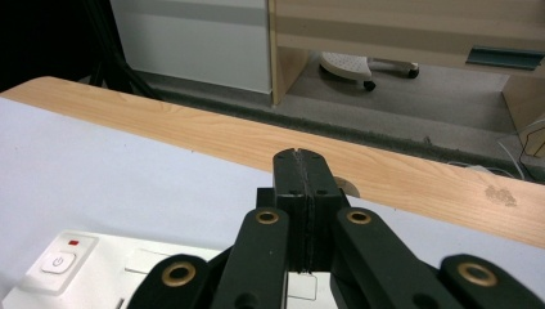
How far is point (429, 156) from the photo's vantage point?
1.191 m

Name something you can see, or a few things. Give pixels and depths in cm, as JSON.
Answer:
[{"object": "power strip", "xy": [97, 271], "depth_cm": 17.1}]

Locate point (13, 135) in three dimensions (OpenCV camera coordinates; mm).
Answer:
(-302, -21, 325)

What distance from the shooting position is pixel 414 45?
110.6 centimetres

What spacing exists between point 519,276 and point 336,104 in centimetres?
138.3

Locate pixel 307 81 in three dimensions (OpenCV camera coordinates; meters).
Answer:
(0.219, -0.443, 1.711)

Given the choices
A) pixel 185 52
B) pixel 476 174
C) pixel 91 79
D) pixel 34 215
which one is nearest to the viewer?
pixel 34 215

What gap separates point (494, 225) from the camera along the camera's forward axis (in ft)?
0.780

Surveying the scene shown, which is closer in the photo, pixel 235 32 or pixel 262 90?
pixel 235 32

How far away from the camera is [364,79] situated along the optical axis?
1.578 metres

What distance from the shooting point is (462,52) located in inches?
41.37

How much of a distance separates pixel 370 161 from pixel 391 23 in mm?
1009

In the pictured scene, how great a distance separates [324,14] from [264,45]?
30.4cm

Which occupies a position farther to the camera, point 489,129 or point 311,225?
point 489,129

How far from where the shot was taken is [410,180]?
28.1 cm

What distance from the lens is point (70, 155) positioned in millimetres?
296

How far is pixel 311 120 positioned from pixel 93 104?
110.7 cm

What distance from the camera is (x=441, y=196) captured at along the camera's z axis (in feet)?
0.868
